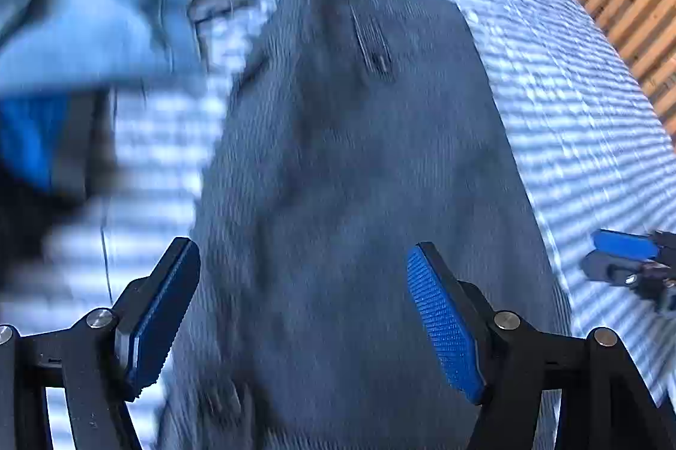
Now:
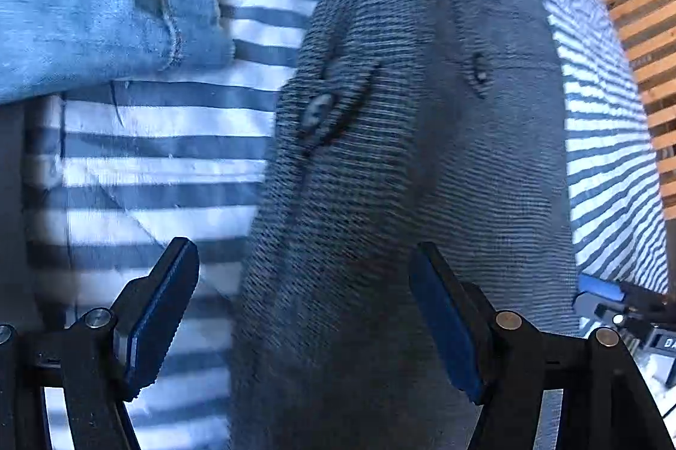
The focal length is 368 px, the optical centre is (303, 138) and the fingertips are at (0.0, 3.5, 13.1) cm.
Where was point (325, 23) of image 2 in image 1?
[254, 51]
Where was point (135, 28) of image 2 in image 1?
[151, 55]
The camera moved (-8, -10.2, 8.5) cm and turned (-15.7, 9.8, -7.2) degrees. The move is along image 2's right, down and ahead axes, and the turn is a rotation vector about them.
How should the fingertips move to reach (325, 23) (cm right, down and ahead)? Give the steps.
Same point in image 1: (254, 51)
Lens distortion: small
Corrected for the turn = (254, 51) rotated by (15.7, -9.8, 7.2) degrees = (198, -83)
Disparity in x = 198 - 325 = -127 px
Pixels from centre = 198 - 303 = -105 px
Depth = (focal length × move right - pixels from centre × move ahead) / disparity = (368 × (-8) - (-105) × 8.5) / (-127) = (-2944 - (-892.5)) / (-127) = -2051.5 / (-127) = 16.2 cm
Right of the camera ≈ 1.0 cm
Down from the camera ≈ -5.2 cm
Offset = (right, down, depth) - fingertips = (1.0, -5.2, 16.2) - (0.0, 3.5, 13.1) = (1.0, -8.7, 3.1) cm
Between the fingers? no
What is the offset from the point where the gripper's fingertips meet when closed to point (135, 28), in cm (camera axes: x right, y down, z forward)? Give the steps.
Same point in image 1: (151, 55)
Lens distortion: too large to triangulate
Depth ≈ 11.5 cm
Right of the camera ≈ -5.9 cm
Down from the camera ≈ -3.8 cm
Offset = (right, down, depth) - fingertips = (-5.9, -3.8, 11.5) - (0.0, 3.5, 13.1) = (-5.9, -7.3, -1.6) cm
Between the fingers? no
